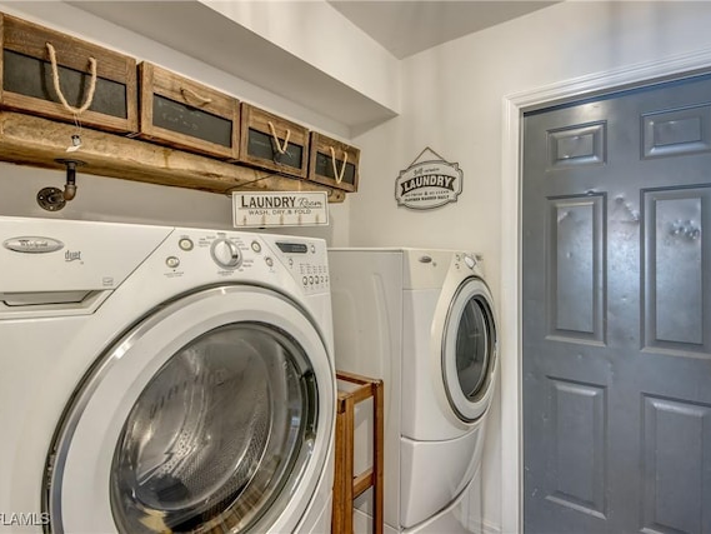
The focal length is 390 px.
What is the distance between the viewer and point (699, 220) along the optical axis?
1.40 meters

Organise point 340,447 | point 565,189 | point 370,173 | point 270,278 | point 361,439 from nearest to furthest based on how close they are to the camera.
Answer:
point 270,278
point 340,447
point 361,439
point 565,189
point 370,173

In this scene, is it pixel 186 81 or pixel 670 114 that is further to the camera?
pixel 670 114

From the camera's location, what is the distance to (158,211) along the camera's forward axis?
144 centimetres

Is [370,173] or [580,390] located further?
[370,173]

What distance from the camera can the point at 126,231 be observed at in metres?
0.68

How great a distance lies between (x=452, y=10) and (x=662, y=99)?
93 centimetres

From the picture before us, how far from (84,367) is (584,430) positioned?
180cm

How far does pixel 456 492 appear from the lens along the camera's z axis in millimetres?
1563

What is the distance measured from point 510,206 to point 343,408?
3.81 feet

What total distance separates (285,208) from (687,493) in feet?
5.83

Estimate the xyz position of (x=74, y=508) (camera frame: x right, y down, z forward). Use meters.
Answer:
(-0.42, 0.36, 0.59)

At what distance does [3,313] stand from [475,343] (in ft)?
4.94

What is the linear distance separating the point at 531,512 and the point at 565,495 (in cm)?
18

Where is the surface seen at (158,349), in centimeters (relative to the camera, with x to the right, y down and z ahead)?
(-34, 14, 68)

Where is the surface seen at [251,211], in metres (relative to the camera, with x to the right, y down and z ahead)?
(-0.33, -0.17, 1.25)

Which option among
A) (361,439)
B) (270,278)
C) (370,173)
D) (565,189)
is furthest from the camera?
(370,173)

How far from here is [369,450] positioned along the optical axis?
4.55 ft

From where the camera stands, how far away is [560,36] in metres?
1.66

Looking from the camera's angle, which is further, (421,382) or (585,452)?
(585,452)

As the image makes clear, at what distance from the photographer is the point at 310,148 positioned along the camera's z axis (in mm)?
1642

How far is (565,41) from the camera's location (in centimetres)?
165

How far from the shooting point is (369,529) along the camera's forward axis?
139 centimetres
